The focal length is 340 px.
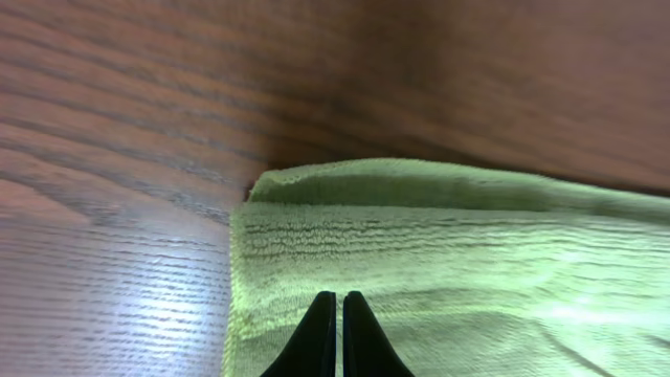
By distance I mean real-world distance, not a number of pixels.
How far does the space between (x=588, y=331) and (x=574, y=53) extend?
0.160m

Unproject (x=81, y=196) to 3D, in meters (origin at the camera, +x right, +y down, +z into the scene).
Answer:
(-0.106, 0.003, 0.139)

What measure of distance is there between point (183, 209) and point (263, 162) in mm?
40

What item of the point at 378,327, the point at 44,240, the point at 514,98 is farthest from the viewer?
the point at 514,98

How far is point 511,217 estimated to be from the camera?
0.178m

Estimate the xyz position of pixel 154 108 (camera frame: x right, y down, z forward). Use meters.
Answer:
(-0.076, -0.034, 0.141)

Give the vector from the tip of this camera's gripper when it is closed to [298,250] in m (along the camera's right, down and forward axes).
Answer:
(-0.016, -0.006, 0.058)

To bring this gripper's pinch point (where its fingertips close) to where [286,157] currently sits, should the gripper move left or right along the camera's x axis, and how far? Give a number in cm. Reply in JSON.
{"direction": "left", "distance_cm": 2.2}

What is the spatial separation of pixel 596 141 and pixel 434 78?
0.343 feet

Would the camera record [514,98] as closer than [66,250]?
No

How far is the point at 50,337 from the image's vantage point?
14.3cm

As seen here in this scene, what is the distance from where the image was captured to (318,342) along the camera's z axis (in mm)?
65

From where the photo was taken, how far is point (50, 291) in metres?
0.141

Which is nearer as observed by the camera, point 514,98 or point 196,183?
point 196,183

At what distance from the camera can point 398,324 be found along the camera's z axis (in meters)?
0.175

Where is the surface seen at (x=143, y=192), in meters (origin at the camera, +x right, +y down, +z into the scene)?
(-0.082, 0.001, 0.144)

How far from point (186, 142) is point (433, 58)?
12.1 centimetres

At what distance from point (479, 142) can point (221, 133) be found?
12.6cm

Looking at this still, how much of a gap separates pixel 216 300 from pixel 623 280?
0.228m

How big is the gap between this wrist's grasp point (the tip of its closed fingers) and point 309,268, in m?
0.061

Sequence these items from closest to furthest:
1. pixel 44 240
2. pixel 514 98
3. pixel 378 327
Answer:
1. pixel 378 327
2. pixel 44 240
3. pixel 514 98

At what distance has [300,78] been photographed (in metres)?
0.152

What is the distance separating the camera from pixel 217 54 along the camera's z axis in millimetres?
143

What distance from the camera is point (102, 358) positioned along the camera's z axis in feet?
0.488

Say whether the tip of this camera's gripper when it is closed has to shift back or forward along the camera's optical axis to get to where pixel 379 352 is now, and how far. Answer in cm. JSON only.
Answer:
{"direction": "back", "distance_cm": 3.4}

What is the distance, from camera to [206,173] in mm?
148

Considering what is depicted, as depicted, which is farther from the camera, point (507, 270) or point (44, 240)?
point (507, 270)
